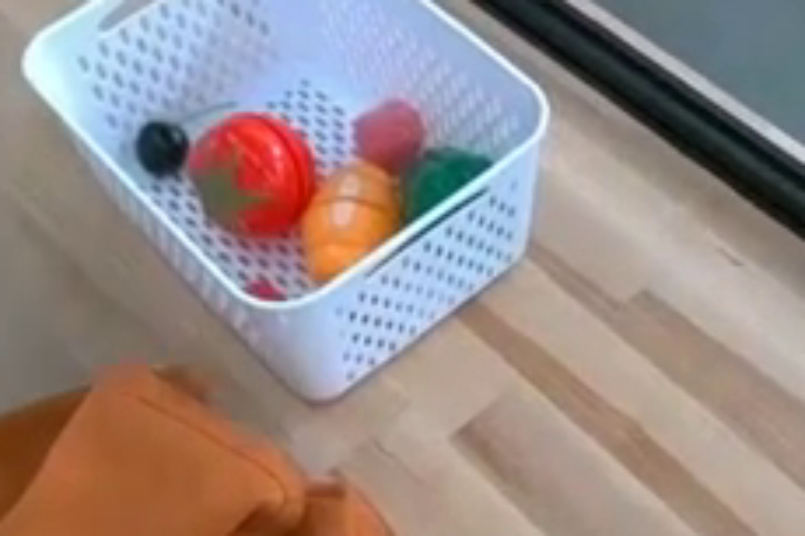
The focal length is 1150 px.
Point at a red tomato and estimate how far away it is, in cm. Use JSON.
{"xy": [250, 155], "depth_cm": 48.4}
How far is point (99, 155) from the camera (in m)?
0.45
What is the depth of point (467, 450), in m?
0.47
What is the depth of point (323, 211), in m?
0.48
